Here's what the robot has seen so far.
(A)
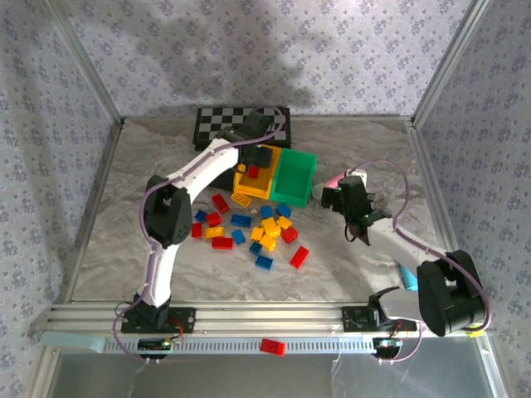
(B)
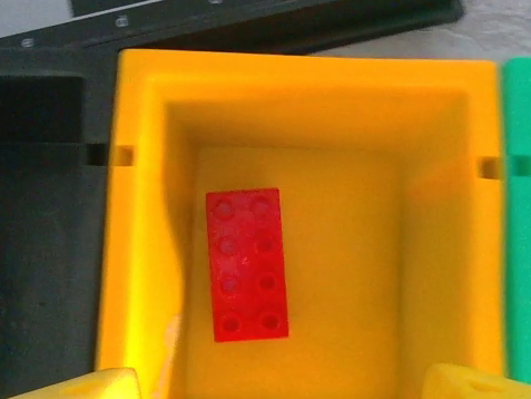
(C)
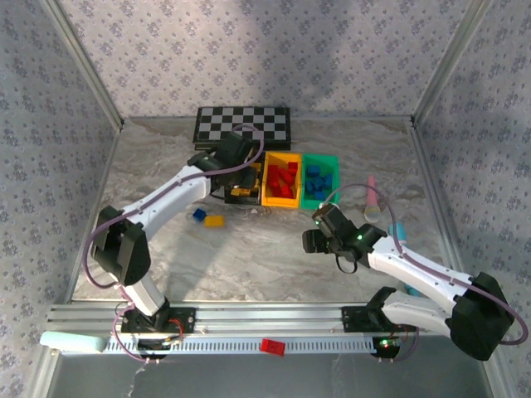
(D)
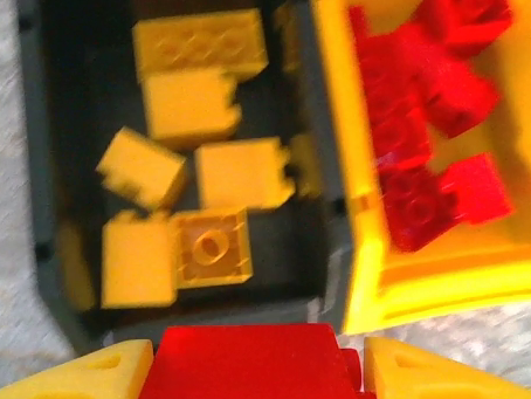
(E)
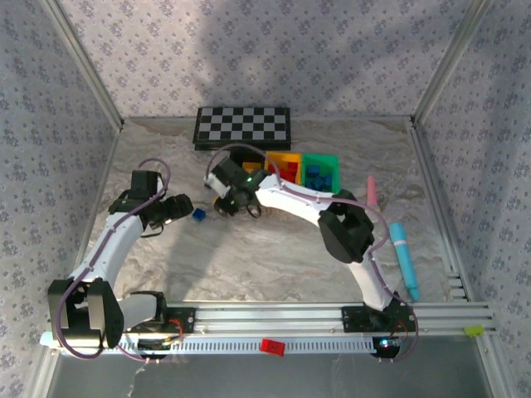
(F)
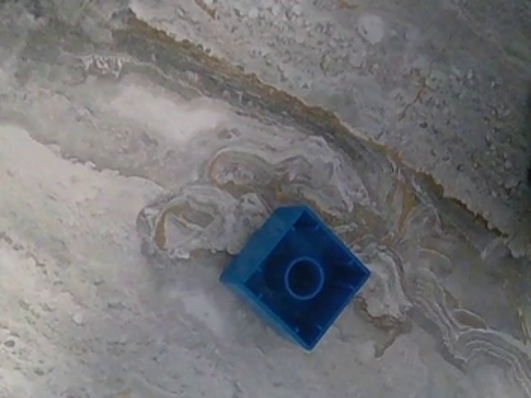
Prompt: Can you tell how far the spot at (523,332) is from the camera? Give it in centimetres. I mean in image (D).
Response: about 25.9 centimeters

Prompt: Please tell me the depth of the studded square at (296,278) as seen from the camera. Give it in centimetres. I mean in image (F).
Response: about 18.5 centimeters

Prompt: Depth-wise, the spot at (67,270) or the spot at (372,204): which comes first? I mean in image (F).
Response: the spot at (67,270)

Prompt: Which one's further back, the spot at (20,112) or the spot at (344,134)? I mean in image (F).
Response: the spot at (344,134)

